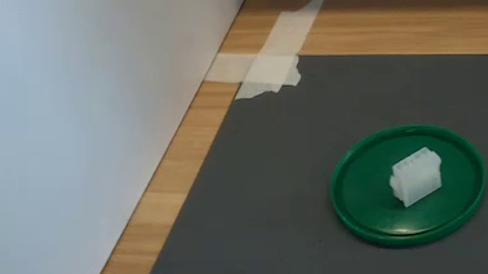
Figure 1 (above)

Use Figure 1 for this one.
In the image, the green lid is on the right.
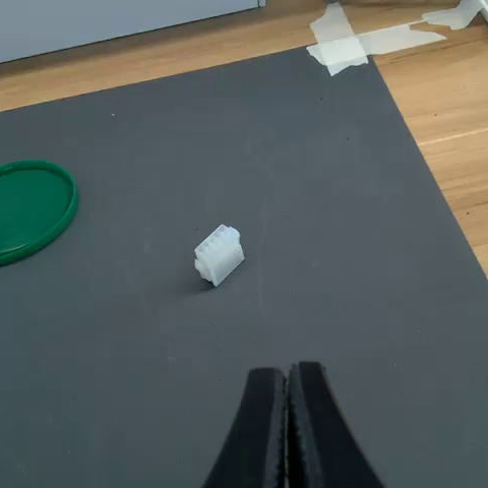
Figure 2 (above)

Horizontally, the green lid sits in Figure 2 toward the left.
